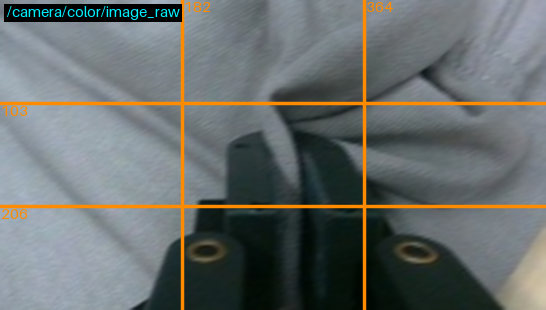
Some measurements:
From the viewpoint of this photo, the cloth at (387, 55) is 3.8 inches away.
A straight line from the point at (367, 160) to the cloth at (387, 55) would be 0.8 inches long.
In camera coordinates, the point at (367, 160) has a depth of 3.7 inches.
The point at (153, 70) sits 4.2 inches from the camera.
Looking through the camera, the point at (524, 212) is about 3.7 inches away.
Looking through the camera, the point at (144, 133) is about 4.2 inches away.
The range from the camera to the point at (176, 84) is 4.1 inches.
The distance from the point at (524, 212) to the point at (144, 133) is 3.0 inches.
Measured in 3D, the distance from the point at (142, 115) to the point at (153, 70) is 0.4 inches.
